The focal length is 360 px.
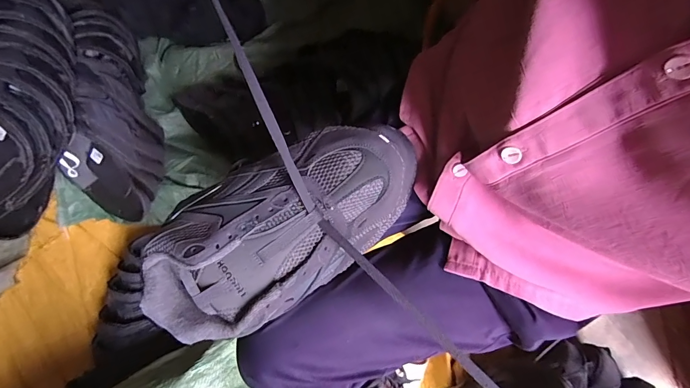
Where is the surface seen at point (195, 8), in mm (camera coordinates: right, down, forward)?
(-378, -468, 898)

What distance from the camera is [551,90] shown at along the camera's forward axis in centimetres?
21.9

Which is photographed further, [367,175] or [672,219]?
[367,175]

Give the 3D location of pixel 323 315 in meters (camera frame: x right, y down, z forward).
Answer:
(-0.020, 0.116, 0.340)

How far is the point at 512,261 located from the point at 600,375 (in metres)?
0.465

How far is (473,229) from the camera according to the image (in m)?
0.323

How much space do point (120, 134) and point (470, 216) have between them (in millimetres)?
704

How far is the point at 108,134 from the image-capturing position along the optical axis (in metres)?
0.711

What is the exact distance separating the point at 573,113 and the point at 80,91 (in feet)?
2.687

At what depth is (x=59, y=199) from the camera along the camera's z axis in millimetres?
817

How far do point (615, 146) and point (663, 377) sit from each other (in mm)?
819

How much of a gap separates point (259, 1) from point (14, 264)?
83.4 cm

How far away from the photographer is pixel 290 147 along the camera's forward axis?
333 millimetres

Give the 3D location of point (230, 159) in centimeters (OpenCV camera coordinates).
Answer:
(-28.1, -8.5, 87.3)

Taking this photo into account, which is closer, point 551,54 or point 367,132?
point 551,54

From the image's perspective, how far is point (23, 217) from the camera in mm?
660

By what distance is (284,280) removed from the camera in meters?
0.289

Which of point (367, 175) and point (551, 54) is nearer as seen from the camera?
point (551, 54)

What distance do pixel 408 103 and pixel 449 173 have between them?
81 millimetres

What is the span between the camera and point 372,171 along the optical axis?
299 millimetres

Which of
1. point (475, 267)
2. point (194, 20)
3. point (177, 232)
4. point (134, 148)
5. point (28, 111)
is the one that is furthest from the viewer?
point (194, 20)

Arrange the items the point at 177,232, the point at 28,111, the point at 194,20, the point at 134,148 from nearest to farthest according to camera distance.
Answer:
the point at 177,232
the point at 28,111
the point at 134,148
the point at 194,20

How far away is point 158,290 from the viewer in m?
0.301
